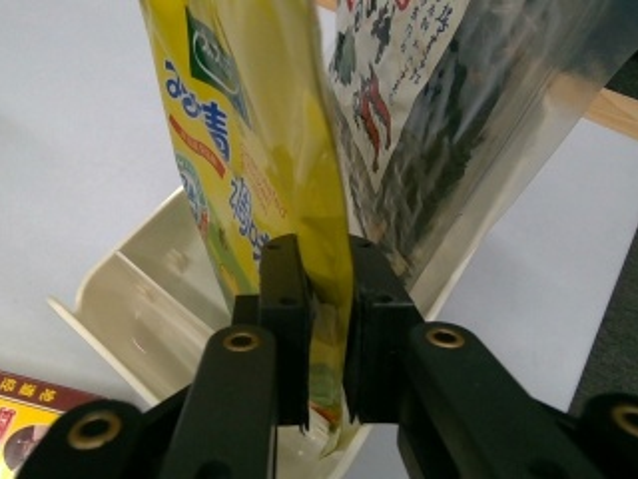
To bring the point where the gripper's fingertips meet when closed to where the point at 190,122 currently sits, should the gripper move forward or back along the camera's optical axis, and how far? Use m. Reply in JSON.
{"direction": "forward", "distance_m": 0.044}

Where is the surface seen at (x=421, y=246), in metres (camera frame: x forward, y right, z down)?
(0.174, 0.039, 0.003)

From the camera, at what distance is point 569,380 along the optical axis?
0.256 meters

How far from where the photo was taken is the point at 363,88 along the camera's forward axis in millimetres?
194

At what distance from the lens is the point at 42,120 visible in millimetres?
320

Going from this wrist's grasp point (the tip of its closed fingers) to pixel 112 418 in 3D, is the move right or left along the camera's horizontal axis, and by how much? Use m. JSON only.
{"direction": "left", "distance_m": 0.025}

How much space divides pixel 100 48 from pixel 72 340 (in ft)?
0.881

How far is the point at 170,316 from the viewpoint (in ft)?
0.759

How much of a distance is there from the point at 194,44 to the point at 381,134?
10.3 cm

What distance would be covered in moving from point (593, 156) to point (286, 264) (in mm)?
339

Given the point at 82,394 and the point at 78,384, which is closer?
the point at 82,394

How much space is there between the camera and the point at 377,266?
9.0 cm

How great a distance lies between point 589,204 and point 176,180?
29.1 cm

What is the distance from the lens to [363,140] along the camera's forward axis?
0.654ft

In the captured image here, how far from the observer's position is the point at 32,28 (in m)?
0.375

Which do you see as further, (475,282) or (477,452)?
(475,282)

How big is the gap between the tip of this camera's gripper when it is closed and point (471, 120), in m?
0.064

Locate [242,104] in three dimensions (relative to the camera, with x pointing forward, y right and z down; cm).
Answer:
(8.5, -1.5, -2.7)

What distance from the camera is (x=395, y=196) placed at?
17.7cm

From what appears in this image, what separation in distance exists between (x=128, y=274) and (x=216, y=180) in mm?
94

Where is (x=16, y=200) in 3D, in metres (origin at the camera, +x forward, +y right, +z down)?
(0.281, -0.210, -0.027)

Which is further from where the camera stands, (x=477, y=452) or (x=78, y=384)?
(x=78, y=384)

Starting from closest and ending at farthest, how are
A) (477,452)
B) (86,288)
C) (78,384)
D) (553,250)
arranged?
(477,452), (86,288), (78,384), (553,250)

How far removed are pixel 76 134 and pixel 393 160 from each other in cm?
26.2

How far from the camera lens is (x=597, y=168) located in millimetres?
339

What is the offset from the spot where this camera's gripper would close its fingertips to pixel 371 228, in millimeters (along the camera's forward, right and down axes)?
(91, 26, -12)

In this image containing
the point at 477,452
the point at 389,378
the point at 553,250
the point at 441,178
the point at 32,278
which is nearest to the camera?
the point at 477,452
